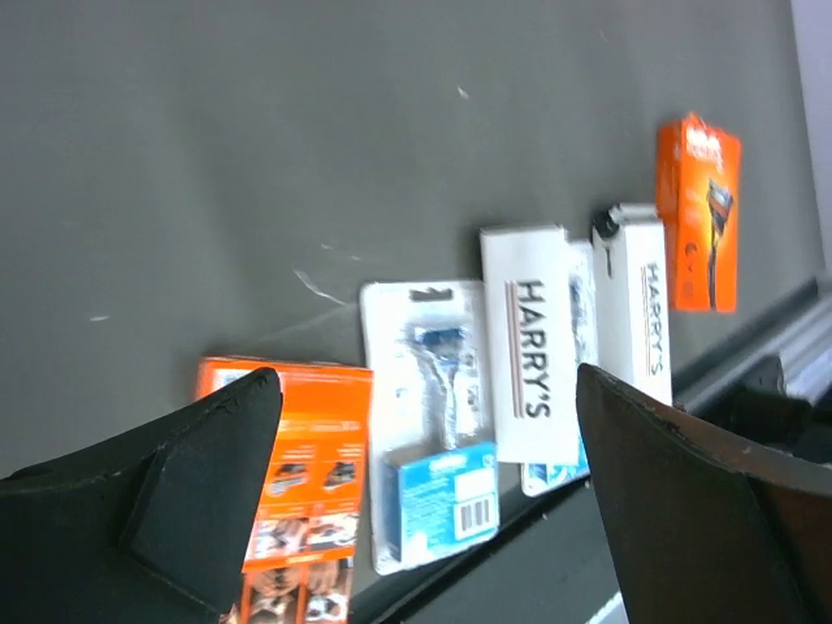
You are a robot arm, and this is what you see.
Where would you grab the orange pack at (697, 176), its left or right side, to pull it in toward the middle of the image?

Left

If a cloth is pulled across the picture starting from the right edge, which gets covered first: the orange pack at (697, 176) or the blister pack at (434, 506)?

The orange pack

If y grows downward from the top of the photo, does the blister pack at (434, 506) have a smaller y than the orange pack at (697, 176)?

No

Measuring distance in pixels from the image's bottom edge, which of the blister pack at (434, 506) or the orange pack at (697, 176) is closer?

The blister pack

